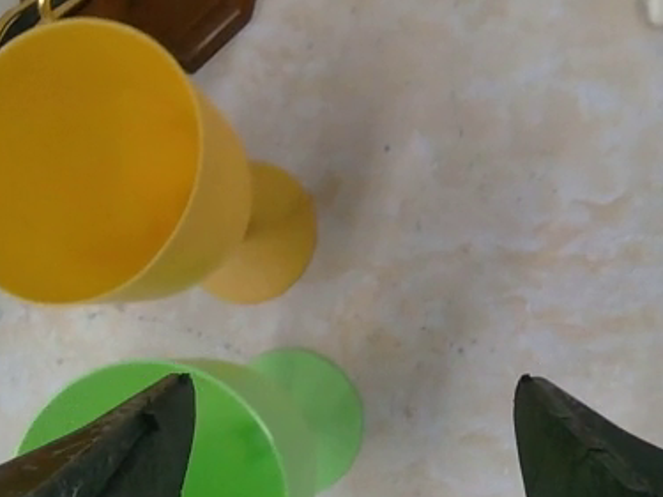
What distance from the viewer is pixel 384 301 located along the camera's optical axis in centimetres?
35.1

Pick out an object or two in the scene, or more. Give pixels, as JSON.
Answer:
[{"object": "orange glass", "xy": [92, 165]}]

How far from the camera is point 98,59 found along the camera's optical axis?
221 mm

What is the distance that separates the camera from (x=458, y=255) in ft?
1.135

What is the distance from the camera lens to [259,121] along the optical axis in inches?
14.69

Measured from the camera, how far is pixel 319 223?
36.1 centimetres

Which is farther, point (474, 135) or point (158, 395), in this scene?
point (474, 135)

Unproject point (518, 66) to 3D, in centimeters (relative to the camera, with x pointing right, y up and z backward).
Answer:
(9.5, 9.2, -35.0)

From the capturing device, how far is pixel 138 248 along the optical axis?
0.868 feet

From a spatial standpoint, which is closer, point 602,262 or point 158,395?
point 158,395

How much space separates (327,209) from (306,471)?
0.172 m

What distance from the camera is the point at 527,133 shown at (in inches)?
13.62

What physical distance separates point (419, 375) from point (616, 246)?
116 mm

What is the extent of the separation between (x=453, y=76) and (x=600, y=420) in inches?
10.82

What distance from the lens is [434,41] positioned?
36.0 centimetres

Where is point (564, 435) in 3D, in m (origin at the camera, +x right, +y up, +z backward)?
(0.037, -0.029, -0.105)

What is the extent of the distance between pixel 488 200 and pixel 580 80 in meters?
0.075

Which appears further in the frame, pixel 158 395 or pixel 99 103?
pixel 99 103
